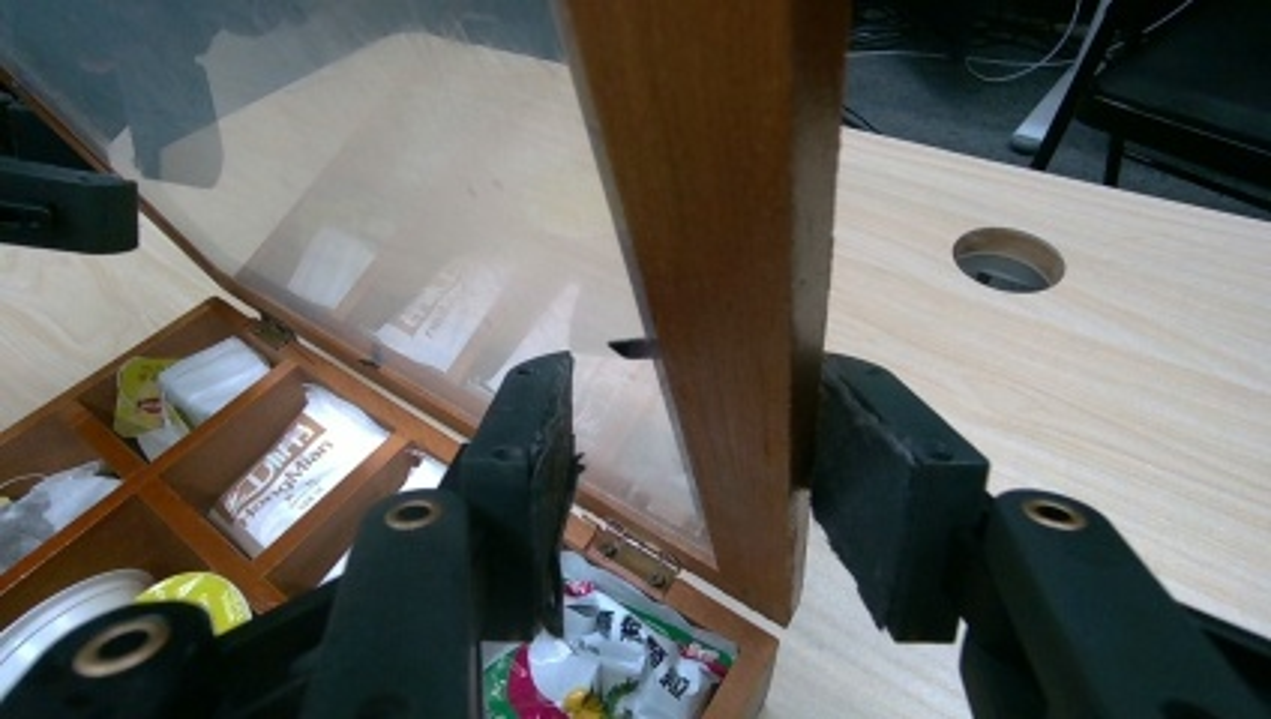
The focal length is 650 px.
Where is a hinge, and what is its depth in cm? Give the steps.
Position in the image: (625, 549)
Endpoints: (598, 536), (672, 581)
Size in the image = √((672 − 598)² + (581 − 536)²) = 87 px
Real size ≈ 2.3 cm
Depth = focal length × real size / size in the image = 650 × 2.3 / 87 = 17.2 cm
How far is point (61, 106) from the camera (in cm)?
20.4
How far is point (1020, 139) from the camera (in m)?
1.43
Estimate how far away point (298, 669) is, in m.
0.06
